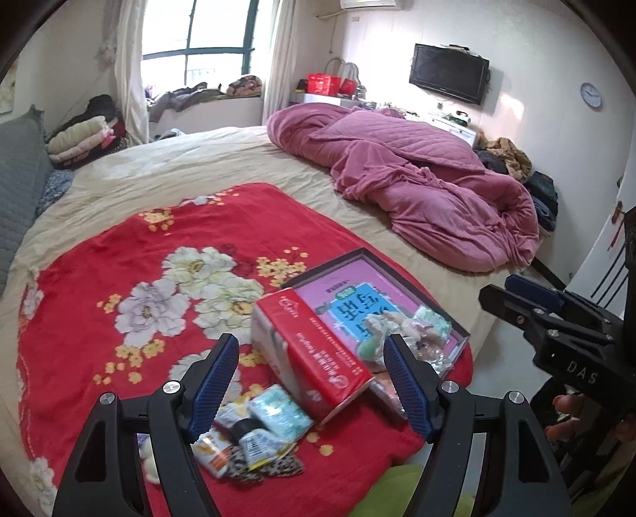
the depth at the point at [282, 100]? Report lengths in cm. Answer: 257.2 cm
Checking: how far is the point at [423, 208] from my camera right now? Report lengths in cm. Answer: 58.8 cm
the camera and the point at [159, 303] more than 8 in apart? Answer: yes
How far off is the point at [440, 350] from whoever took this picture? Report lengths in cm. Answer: 34.2 cm
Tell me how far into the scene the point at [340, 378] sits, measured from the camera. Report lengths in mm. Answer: 265 mm
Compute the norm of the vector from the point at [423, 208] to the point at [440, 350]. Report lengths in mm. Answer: 393 mm
